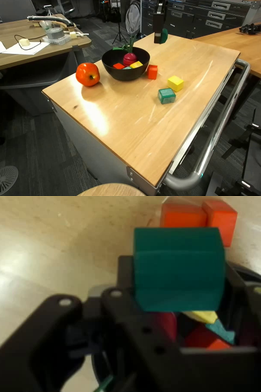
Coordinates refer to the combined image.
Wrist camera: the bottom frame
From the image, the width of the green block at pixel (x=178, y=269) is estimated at 4.3 centimetres.
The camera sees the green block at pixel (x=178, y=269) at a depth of 14.7 centimetres.
